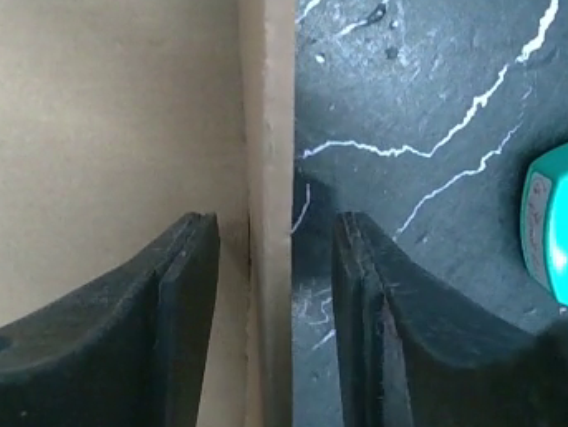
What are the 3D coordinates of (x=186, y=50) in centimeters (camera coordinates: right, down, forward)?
(-2.2, -3.8, 14.8)

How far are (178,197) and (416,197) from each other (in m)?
0.060

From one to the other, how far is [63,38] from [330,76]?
0.203 ft

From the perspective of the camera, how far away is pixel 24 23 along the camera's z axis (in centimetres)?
14.3

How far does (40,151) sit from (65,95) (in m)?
0.015

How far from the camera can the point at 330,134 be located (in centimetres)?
16.0

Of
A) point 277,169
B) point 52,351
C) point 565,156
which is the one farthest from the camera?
point 565,156

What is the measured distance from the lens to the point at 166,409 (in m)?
0.097

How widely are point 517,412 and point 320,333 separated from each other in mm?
130

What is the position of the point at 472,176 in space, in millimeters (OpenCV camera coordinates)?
(49, -10, 166)

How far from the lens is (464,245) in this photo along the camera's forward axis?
172 mm

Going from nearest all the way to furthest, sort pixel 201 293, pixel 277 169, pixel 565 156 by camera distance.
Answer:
pixel 277 169
pixel 201 293
pixel 565 156

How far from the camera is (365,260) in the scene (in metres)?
0.110

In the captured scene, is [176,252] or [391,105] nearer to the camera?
[176,252]

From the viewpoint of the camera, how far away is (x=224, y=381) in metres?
0.176

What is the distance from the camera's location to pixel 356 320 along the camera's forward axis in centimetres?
11.8

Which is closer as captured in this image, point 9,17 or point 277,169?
point 277,169

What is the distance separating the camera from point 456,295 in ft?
0.309

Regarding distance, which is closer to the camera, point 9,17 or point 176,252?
point 176,252

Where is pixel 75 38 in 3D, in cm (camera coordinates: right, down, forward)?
(-4.7, -3.9, 14.5)

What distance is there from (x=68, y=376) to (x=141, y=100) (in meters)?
0.102

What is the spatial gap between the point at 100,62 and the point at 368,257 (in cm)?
7.9

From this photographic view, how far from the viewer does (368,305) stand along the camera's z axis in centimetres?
10.2
